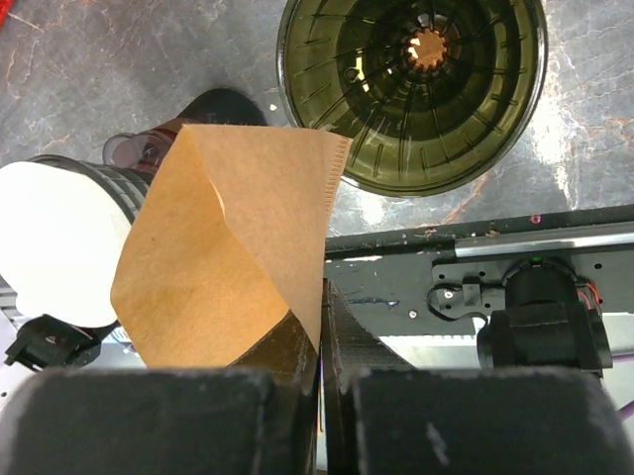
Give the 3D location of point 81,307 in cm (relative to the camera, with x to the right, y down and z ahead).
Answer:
(-15.0, 4.5, 27.5)

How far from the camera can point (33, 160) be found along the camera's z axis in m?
0.259

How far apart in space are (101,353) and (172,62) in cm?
57.2

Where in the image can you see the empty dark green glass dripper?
[411, 89]

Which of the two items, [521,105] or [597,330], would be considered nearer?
[521,105]

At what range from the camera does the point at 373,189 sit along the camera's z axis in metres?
0.199

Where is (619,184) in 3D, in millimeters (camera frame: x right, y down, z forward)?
(252, -44, 347)

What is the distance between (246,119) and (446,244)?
234 millimetres

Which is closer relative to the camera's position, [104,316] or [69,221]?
[69,221]

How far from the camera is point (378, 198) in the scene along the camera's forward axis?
428 mm

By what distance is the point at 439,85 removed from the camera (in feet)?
0.702

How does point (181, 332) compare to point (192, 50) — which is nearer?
point (181, 332)

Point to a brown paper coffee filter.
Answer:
(225, 257)

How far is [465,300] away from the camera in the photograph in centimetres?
44.9

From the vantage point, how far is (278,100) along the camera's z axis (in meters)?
0.413

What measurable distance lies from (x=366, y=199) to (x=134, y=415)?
410 mm

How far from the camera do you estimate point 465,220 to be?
0.410m

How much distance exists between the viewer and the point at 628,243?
0.366m
